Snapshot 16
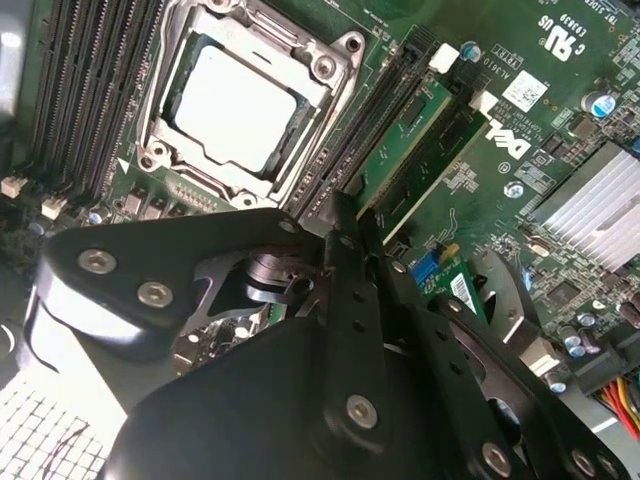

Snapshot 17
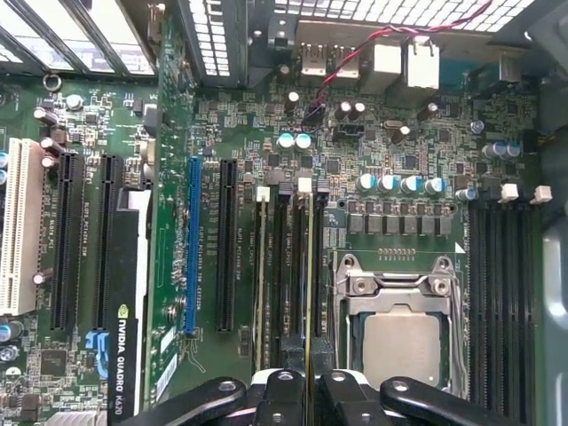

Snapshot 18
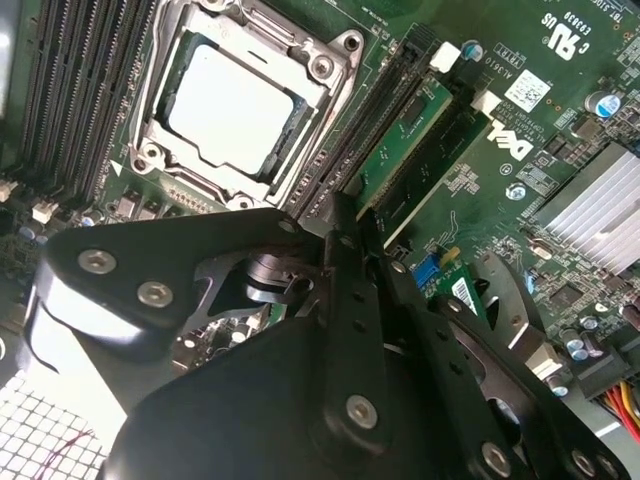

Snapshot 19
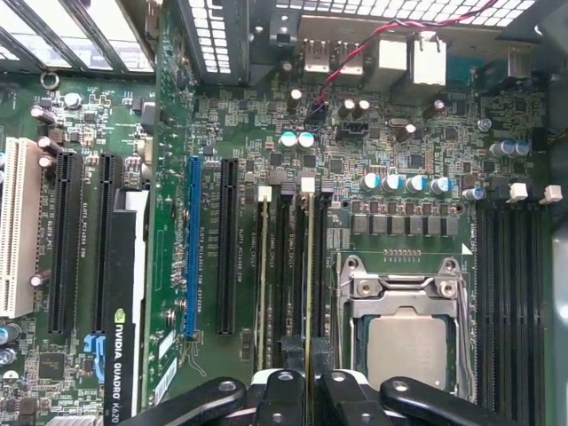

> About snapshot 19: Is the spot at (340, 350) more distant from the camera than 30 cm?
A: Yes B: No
B
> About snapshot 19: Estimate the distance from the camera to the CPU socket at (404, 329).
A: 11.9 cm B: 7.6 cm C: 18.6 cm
C
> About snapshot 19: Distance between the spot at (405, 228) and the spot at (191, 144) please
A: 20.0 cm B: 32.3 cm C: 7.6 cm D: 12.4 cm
D
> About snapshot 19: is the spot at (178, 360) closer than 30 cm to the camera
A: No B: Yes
B
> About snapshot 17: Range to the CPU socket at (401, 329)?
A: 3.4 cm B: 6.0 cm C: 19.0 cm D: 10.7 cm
C
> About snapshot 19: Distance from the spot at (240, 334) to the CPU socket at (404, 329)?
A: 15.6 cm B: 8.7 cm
B
